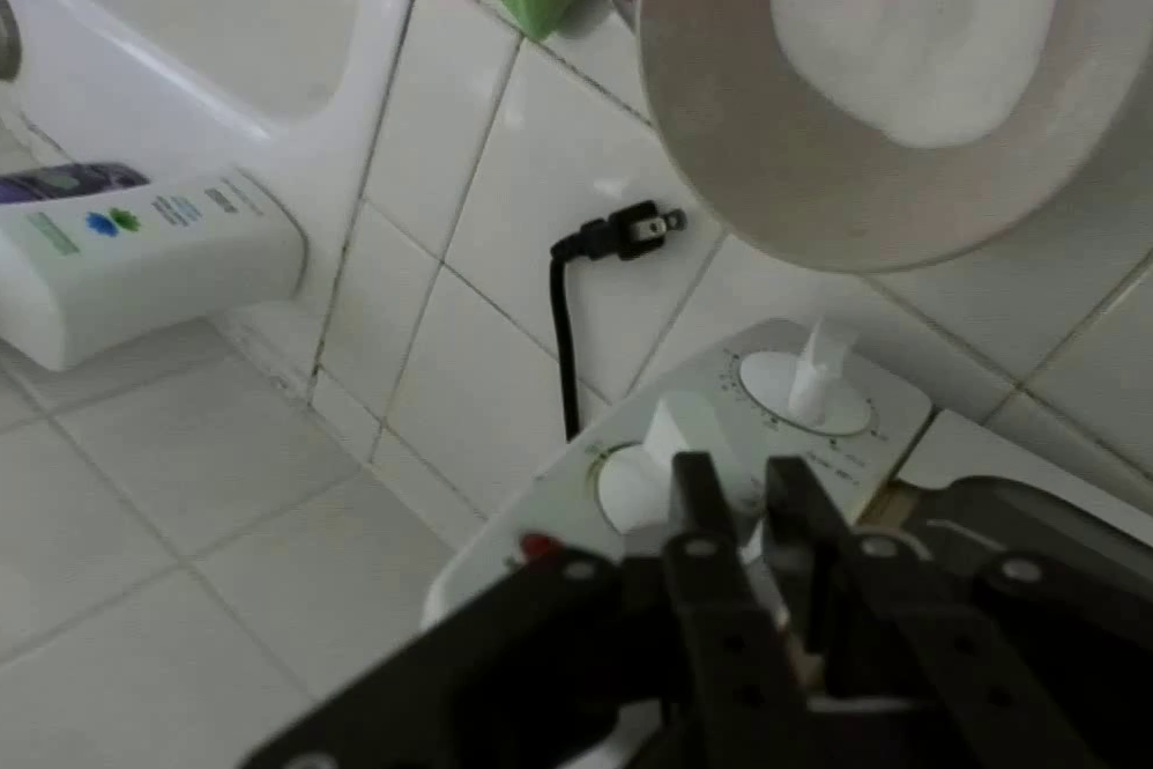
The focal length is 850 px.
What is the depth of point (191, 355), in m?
0.493
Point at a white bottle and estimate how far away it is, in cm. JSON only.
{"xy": [99, 267], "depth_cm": 36.5}
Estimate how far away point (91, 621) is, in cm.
36.0
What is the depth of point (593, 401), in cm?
37.7
